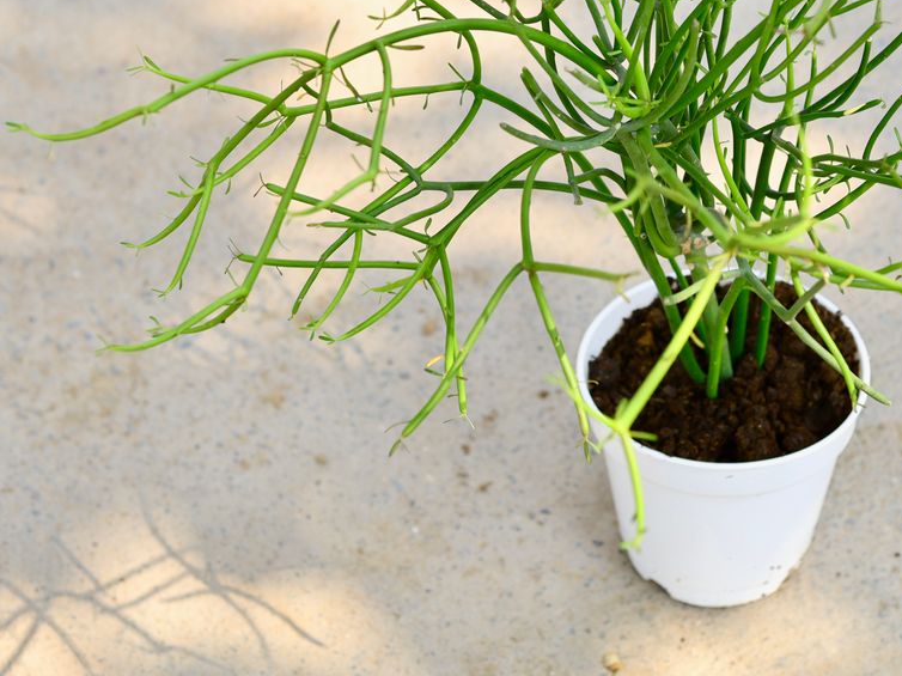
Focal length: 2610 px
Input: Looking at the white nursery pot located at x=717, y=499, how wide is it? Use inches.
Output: 4.2 inches
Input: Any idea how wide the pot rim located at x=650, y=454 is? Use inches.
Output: 4.1 inches
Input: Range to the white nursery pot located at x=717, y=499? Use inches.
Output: 36.1 inches
